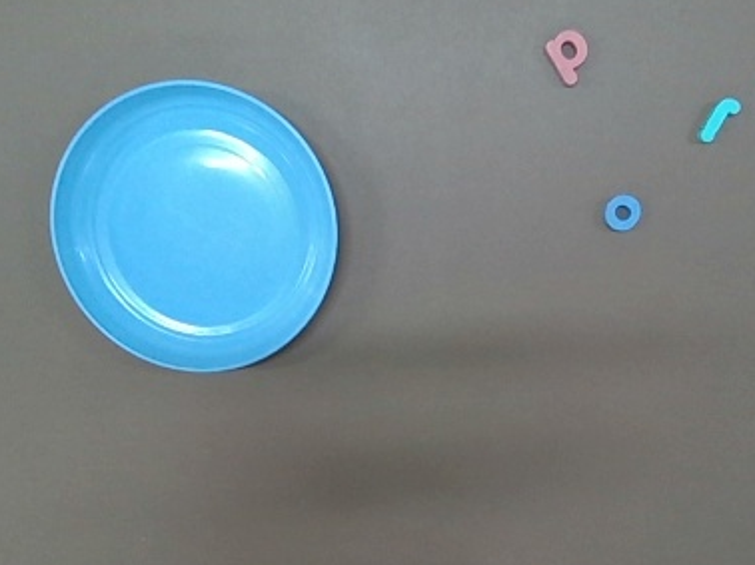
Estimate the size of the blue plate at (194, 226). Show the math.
True size: about 19.9 cm
Opposite edges: (194, 80), (194, 372)
Size in pixels = 372 - 80 = 292 px
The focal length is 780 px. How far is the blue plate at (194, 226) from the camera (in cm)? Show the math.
Distance from the camera = focal length * true size / size in pixels = 780 * 19.9 / 292 = 53.2 cm
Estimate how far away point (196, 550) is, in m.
0.613
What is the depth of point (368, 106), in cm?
53.1
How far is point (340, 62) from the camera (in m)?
0.524
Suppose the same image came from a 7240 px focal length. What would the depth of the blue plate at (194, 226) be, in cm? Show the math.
Distance from the camera = focal length * true size / size in pixels = 7240 * 19.9 / 292 = 493.4 cm
